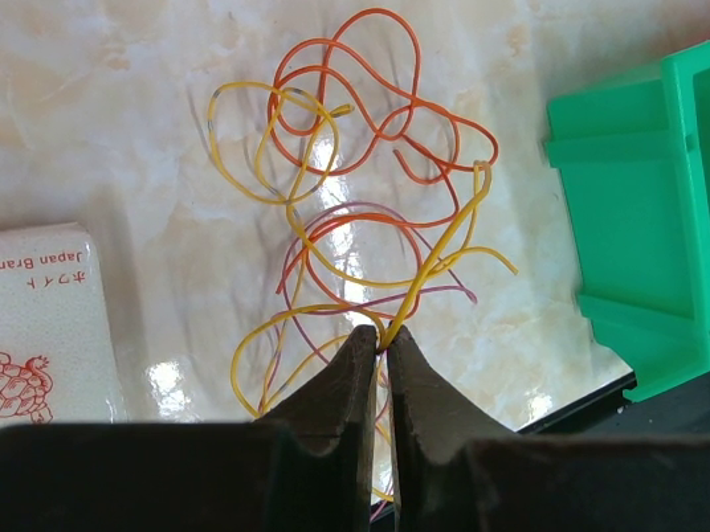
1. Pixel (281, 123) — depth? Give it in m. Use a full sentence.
The range from the camera to pixel (281, 123) is 0.213 metres.
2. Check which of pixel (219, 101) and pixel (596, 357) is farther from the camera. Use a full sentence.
When pixel (219, 101) and pixel (596, 357) are compared by camera distance, the farther is pixel (596, 357).
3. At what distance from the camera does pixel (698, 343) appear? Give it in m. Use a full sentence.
From where the picture was taken, pixel (698, 343) is about 0.230 metres away.
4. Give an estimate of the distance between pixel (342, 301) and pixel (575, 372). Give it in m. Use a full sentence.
The real-world distance between pixel (342, 301) and pixel (575, 372) is approximately 0.161 metres.
